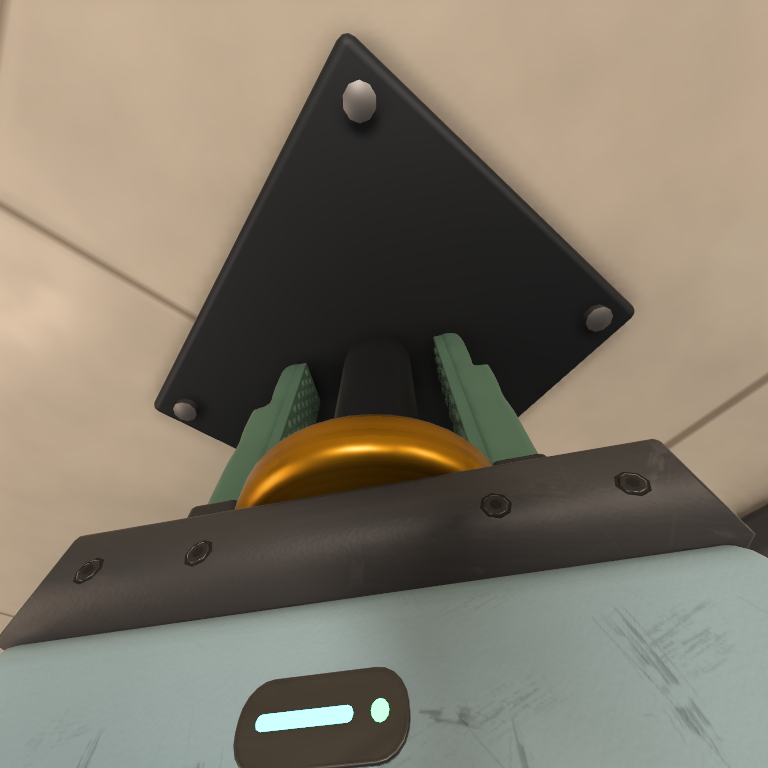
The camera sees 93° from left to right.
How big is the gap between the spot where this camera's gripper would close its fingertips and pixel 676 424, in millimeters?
154

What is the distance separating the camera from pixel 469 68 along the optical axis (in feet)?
0.363

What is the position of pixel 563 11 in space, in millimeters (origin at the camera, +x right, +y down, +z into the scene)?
(51, -106, 104)

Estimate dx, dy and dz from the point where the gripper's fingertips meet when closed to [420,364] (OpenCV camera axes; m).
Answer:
(0.019, -0.002, 0.001)

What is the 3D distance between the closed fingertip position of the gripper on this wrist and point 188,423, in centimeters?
9.1

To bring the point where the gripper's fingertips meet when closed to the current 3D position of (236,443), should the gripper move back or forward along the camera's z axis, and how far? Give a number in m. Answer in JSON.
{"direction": "forward", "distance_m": 0.022}

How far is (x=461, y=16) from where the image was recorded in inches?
4.12

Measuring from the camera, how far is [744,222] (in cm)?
13.3

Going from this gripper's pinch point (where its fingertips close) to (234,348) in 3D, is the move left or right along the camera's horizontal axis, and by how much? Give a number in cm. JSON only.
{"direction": "left", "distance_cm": 5.7}

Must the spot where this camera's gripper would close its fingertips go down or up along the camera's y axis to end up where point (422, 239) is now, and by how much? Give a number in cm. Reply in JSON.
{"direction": "up", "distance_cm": 4.5}

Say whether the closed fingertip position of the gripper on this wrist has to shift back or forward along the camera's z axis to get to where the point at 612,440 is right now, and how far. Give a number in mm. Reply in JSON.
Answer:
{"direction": "forward", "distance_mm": 33}

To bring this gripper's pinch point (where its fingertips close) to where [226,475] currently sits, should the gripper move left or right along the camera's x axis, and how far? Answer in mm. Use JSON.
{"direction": "left", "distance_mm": 38}

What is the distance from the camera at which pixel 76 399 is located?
0.561 feet

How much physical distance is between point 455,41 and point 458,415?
11.0cm

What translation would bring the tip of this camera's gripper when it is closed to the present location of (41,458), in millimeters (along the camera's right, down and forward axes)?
(-174, 44, 37)

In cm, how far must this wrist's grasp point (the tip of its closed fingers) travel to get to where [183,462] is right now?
11.8

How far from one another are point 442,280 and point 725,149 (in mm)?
101

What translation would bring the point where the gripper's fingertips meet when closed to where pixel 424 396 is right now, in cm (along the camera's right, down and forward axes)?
(2.2, 1.1, 0.9)

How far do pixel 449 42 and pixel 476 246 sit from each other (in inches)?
2.28

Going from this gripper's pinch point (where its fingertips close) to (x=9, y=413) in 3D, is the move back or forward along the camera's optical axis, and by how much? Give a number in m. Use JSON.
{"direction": "forward", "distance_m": 0.022}
